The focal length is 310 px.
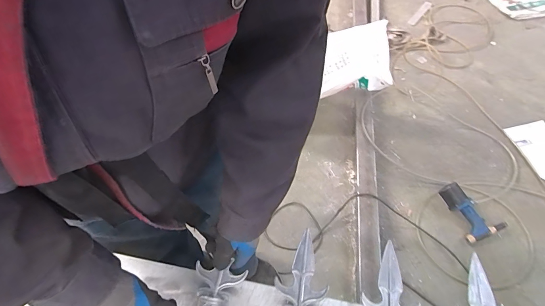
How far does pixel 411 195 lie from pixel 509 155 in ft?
1.473

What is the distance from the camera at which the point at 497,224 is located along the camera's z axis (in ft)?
3.735

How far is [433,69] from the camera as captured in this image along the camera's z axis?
5.222 ft

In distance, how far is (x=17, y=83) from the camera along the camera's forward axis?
0.146m

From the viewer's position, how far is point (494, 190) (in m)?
1.222

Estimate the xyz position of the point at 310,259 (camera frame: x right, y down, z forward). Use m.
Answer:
(0.063, 0.177, 0.515)

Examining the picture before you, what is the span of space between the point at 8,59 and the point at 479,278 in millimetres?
598

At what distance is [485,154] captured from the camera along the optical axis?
1.300m

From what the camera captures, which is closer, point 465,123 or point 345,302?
point 345,302

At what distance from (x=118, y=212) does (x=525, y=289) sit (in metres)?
1.279

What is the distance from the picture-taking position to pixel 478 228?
1.131 metres

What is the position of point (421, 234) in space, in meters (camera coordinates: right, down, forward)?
(0.564, 0.308, 1.180)

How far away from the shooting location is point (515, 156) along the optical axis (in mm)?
1290

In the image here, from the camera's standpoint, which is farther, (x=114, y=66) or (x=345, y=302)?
(x=345, y=302)

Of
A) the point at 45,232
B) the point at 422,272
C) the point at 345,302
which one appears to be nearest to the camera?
the point at 45,232

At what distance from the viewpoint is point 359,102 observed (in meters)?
1.492

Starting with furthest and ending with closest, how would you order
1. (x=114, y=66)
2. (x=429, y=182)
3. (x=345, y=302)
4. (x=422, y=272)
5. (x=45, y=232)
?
(x=429, y=182) > (x=422, y=272) > (x=345, y=302) > (x=45, y=232) > (x=114, y=66)

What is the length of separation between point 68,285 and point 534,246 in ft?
4.499

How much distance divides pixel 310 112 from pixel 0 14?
30.5cm

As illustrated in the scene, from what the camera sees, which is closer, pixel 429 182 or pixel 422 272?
pixel 422 272

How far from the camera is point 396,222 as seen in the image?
1.210 m

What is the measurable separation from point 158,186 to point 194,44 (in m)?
0.239

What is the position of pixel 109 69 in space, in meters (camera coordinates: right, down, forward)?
(-0.092, -0.047, 0.175)
